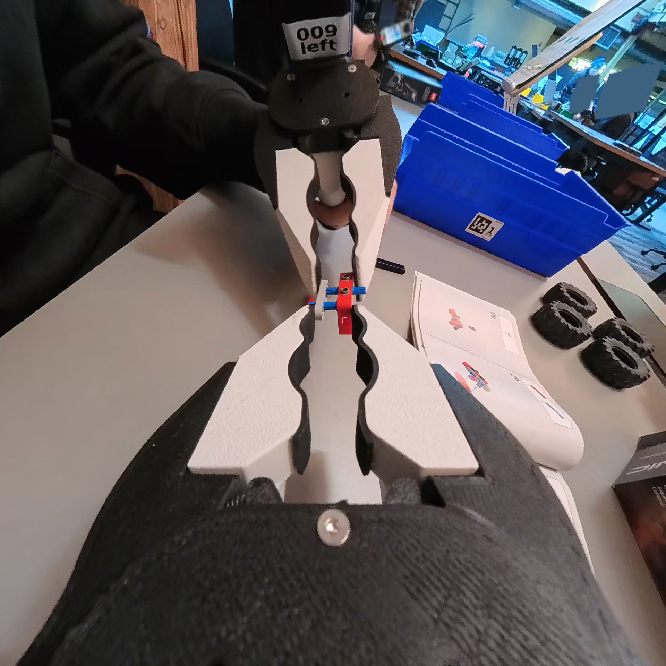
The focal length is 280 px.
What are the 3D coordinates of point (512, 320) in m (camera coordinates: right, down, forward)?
(0.207, -0.015, 0.322)

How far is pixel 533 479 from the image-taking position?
61 millimetres

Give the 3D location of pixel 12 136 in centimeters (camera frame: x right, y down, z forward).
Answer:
(-22.7, -13.9, 19.8)

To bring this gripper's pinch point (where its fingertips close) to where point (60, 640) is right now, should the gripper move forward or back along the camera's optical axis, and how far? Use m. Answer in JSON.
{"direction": "back", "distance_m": 0.112}

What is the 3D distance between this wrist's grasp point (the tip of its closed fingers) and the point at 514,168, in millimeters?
544

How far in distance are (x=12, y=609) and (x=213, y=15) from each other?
1.64 meters

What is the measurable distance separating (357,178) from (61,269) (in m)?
0.25

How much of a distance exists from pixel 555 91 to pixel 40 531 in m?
5.24

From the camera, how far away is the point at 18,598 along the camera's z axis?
103 mm

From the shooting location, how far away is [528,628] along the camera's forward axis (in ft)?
0.13

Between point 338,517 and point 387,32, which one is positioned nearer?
point 338,517

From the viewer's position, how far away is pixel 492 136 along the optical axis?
472 mm

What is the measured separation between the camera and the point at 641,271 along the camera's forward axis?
299.8cm

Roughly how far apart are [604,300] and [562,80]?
16.925 feet

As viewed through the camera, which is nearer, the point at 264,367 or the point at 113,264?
the point at 264,367

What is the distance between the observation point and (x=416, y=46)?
9.048ft

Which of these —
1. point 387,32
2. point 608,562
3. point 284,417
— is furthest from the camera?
point 387,32

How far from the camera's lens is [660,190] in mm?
4008

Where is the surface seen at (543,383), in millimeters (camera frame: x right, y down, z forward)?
(204, 49, 271)

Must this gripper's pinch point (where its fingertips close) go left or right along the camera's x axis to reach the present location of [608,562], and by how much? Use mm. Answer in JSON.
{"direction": "right", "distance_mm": 177}

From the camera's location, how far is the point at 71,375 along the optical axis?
0.15m

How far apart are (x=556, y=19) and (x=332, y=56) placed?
6958 millimetres

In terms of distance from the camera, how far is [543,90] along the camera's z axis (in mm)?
3518

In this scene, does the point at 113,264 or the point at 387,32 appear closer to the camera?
the point at 113,264

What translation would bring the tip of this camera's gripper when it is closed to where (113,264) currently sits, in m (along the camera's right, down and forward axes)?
(-0.162, -0.036, 0.053)

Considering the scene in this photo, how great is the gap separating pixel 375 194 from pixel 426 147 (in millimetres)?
233

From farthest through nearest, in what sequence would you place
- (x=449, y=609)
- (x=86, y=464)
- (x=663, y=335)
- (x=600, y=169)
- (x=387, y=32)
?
(x=600, y=169), (x=387, y=32), (x=663, y=335), (x=86, y=464), (x=449, y=609)
